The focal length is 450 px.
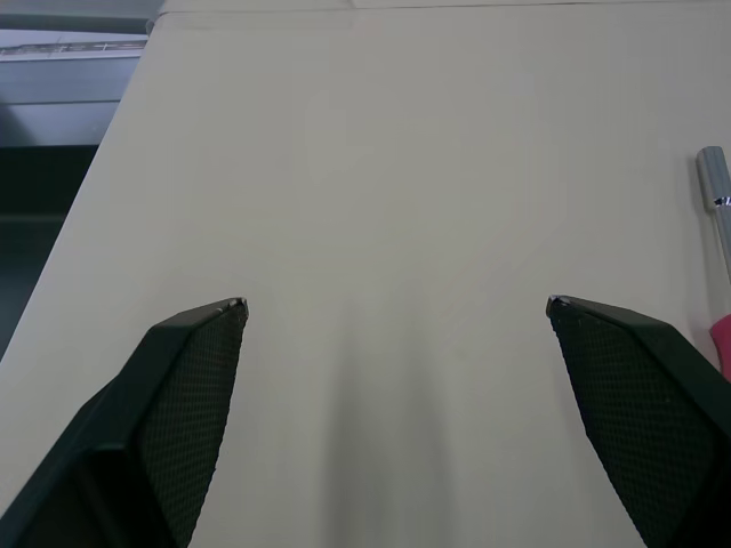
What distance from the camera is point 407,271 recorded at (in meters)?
0.181

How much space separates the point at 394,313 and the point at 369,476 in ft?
0.192

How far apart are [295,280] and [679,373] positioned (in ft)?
0.457

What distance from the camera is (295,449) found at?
146mm

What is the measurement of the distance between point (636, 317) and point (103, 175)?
9.32 inches

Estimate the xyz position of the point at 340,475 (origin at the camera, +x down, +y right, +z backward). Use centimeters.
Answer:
(6.4, -0.7, -14.2)

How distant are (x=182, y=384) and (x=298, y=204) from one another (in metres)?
0.144

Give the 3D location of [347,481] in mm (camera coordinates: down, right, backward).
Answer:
(66, -5, -141)

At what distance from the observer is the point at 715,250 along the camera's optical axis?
0.181m

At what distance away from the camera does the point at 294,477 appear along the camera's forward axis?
141 mm

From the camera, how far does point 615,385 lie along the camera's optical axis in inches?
3.01

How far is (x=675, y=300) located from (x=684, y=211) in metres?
0.047

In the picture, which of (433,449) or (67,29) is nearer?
(433,449)

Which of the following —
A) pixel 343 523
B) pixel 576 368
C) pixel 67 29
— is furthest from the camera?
pixel 67 29

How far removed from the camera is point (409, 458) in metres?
0.144

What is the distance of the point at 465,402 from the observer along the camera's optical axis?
15.2 centimetres

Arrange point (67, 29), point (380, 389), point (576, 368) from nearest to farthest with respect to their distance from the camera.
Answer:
point (576, 368) < point (380, 389) < point (67, 29)

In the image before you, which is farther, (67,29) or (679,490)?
(67,29)

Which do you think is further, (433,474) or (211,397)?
(433,474)

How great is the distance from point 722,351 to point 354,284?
0.423ft

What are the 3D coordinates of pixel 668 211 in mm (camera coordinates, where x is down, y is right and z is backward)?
(-26, 132, -193)

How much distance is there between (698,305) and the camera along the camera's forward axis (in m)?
0.169

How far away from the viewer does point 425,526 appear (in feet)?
0.437
